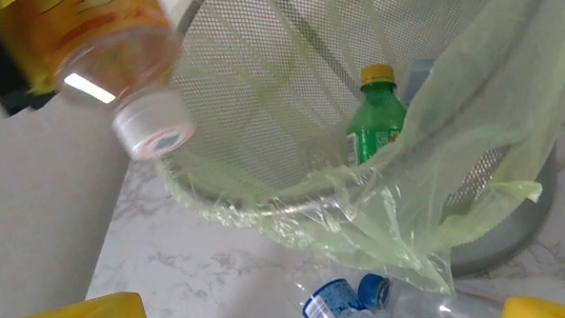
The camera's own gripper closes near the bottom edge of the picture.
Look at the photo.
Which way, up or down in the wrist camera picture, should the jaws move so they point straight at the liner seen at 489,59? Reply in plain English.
Seen from the hand camera, aiming at the liner seen at 489,59 calls for a shift up.
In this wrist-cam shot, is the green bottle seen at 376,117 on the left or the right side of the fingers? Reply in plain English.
Aligning the TCP with the green bottle seen at 376,117 requires a shift to the right.
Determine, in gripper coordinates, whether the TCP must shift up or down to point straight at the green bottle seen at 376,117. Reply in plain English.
In gripper coordinates, pointing straight at the green bottle seen at 376,117 requires the gripper to move down.
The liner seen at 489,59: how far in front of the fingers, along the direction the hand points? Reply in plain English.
Moving straight along its axis, the tool tip reaches the level of the liner seen at 489,59 after 0.086 m.
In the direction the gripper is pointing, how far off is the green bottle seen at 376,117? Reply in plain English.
For the fingertips to be even with the green bottle seen at 376,117, the arm must advance 0.254 m.
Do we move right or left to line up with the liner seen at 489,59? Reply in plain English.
With the gripper as reference, the liner seen at 489,59 sits to the right.
